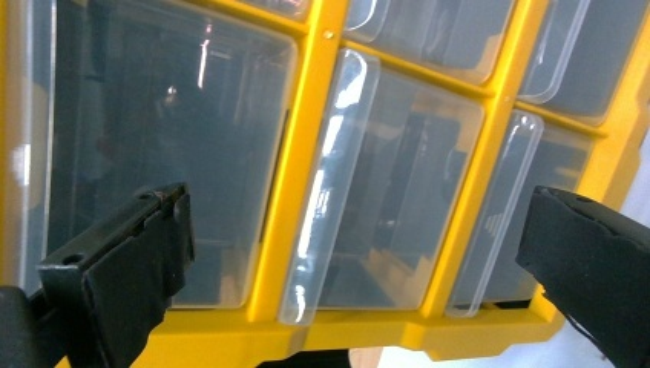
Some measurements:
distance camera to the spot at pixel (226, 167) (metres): 0.129
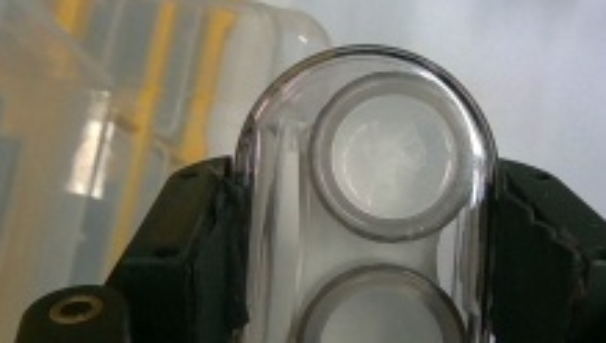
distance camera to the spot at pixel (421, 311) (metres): 0.084
